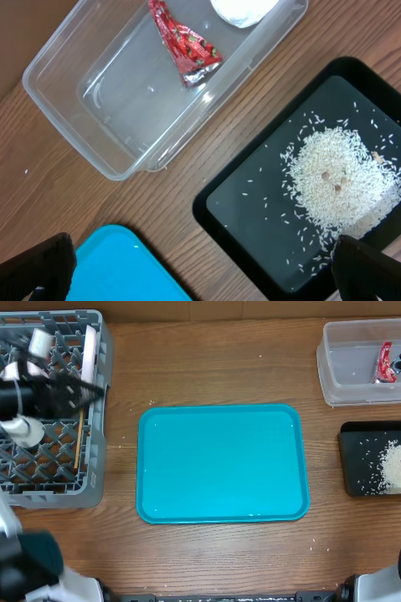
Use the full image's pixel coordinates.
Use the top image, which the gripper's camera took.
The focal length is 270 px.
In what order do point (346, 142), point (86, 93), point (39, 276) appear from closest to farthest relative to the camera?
point (39, 276)
point (346, 142)
point (86, 93)

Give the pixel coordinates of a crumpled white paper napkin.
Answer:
(242, 8)

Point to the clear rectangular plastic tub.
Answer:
(96,125)

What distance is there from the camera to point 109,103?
0.41m

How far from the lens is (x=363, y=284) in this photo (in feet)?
0.26

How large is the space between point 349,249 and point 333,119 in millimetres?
298

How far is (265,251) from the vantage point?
1.179 ft

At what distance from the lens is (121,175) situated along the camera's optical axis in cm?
29.1

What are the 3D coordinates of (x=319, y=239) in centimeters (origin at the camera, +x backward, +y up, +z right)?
(-34.5, -11.4, 15.3)

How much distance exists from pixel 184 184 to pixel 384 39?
12.69 inches

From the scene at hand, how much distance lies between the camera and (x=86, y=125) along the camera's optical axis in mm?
395

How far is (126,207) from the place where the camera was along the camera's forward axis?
40.5cm

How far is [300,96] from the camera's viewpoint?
1.167 feet

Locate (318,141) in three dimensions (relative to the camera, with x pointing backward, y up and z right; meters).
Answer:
(-0.349, 0.012, 0.153)

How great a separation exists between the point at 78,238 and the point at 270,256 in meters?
0.29

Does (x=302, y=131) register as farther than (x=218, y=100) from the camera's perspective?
No

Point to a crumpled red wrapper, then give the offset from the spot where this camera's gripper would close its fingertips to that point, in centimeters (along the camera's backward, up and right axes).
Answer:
[184,50], offset (-27.1, 17.0, -2.2)

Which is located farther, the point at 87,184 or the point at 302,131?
the point at 87,184

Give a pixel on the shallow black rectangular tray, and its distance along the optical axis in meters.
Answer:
[230,218], 0.370 meters

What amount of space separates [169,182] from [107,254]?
5.65 inches

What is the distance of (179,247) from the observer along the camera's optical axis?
38.5cm
